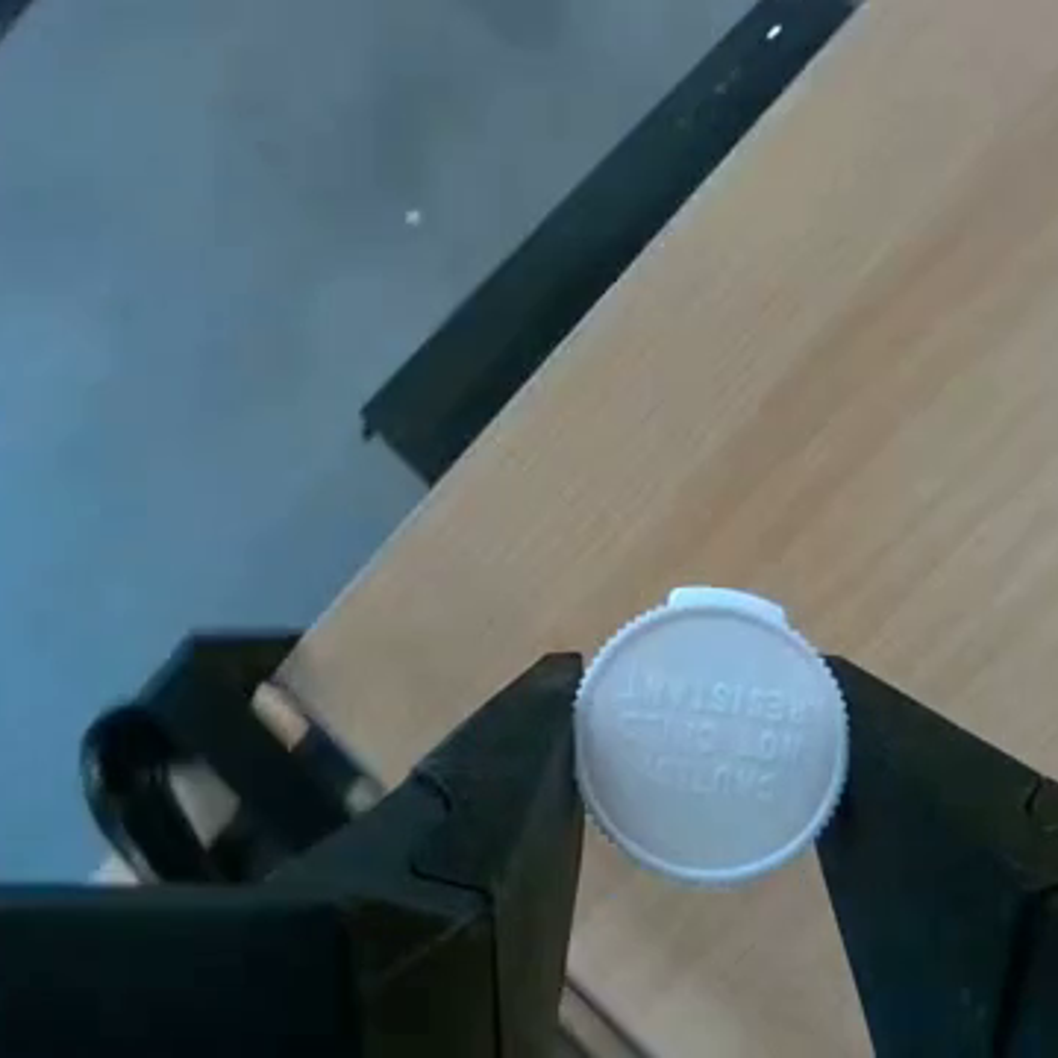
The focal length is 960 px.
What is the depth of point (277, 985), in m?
0.035
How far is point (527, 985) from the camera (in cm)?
6.7
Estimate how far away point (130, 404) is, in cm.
130.0
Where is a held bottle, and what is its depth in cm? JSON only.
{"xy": [709, 733], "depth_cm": 9.0}
